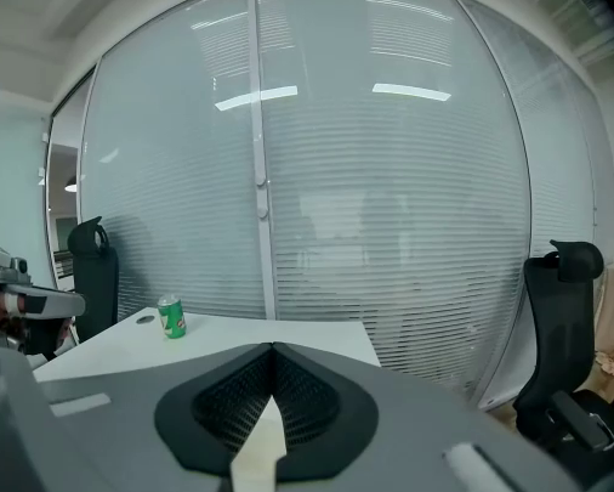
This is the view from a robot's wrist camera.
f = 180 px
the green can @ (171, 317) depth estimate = 38 cm
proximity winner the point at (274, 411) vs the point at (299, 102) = the point at (274, 411)
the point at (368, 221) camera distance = 54 cm
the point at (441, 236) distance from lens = 54 cm
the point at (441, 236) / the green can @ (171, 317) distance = 83 cm
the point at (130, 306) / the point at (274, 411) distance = 91 cm
